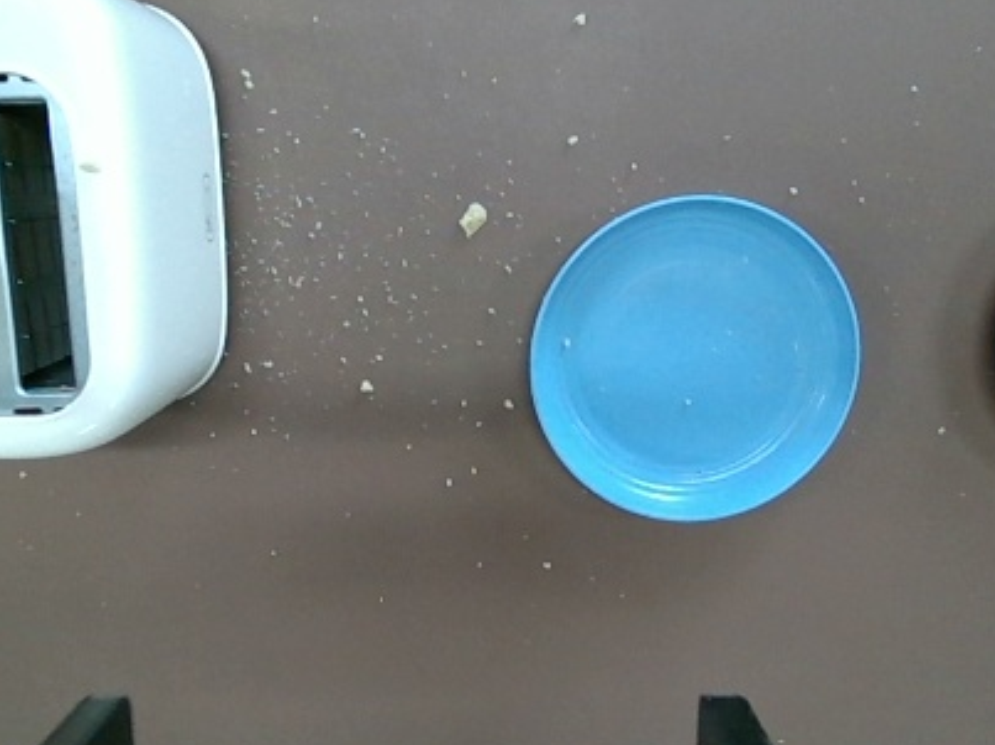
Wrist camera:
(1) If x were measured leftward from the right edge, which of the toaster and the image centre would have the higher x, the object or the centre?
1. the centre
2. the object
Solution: 2
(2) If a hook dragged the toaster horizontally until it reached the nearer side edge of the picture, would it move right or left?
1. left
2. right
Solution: 1
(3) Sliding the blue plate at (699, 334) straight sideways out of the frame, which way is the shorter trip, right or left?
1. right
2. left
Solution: 1
